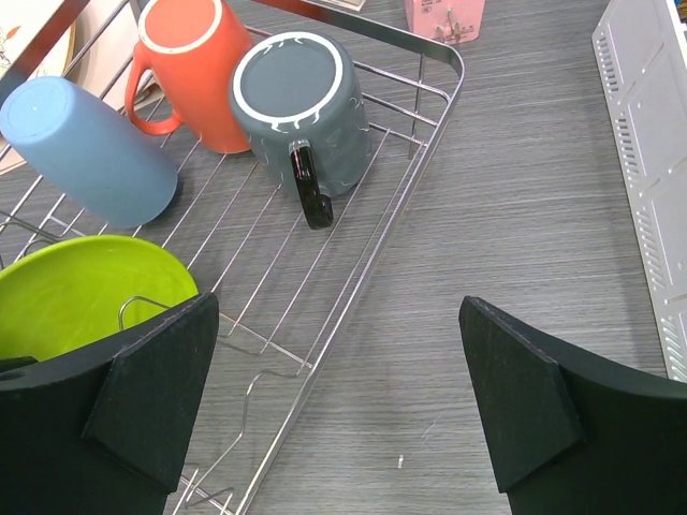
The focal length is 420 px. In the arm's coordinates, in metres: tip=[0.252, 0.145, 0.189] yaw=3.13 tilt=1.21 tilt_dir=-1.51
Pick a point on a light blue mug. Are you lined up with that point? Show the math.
Light blue mug: pixel (91, 149)
Spot straight below the gripper: (384, 357)
Error right in the image ≈ -0.175 m
Error up in the image ≈ 0.120 m
Image right, in the arm's axes = (cos(yaw), sin(yaw)) = (cos(3.13), sin(3.13)) = (-1.000, 0.012)
Image up, in the arm's axes = (-sin(yaw), cos(yaw)) = (-0.012, -1.000)
Move = error right × image right + error up × image up = -0.175 × (-1.000, 0.012) + 0.120 × (-0.012, -1.000) = (0.174, -0.122) m
Goal = tip + move = (0.252, 0.145) + (0.174, -0.122) = (0.426, 0.023) m
Length of the move = √(0.174² + (-0.122)²) = 0.213 m
Lined up (within 0.02 m)? 0.213 ≥ 0.02, so no
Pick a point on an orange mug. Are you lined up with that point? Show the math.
Orange mug: pixel (193, 70)
Spot straight below the gripper: (384, 357)
Error right in the image ≈ -0.109 m
Error up in the image ≈ 0.171 m
Image right, in the arm's axes = (cos(yaw), sin(yaw)) = (cos(3.13), sin(3.13)) = (-1.000, 0.012)
Image up, in the arm's axes = (-sin(yaw), cos(yaw)) = (-0.012, -1.000)
Move = error right × image right + error up × image up = -0.109 × (-1.000, 0.012) + 0.171 × (-0.012, -1.000) = (0.107, -0.172) m
Goal = tip + move = (0.252, 0.145) + (0.107, -0.172) = (0.359, -0.027) m
Length of the move = √(0.107² + (-0.172)²) = 0.203 m
Lined up (within 0.02 m)? 0.203 ≥ 0.02, so no
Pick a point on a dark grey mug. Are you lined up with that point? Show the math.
Dark grey mug: pixel (301, 107)
Spot straight below the gripper: (384, 357)
Error right in the image ≈ -0.037 m
Error up in the image ≈ 0.136 m
Image right, in the arm's axes = (cos(yaw), sin(yaw)) = (cos(3.13), sin(3.13)) = (-1.000, 0.012)
Image up, in the arm's axes = (-sin(yaw), cos(yaw)) = (-0.012, -1.000)
Move = error right × image right + error up × image up = -0.037 × (-1.000, 0.012) + 0.136 × (-0.012, -1.000) = (0.035, -0.136) m
Goal = tip + move = (0.252, 0.145) + (0.035, -0.136) = (0.287, 0.009) m
Length of the move = √(0.035² + (-0.136)²) = 0.140 m
Lined up (within 0.02 m)? 0.140 ≥ 0.02, so no
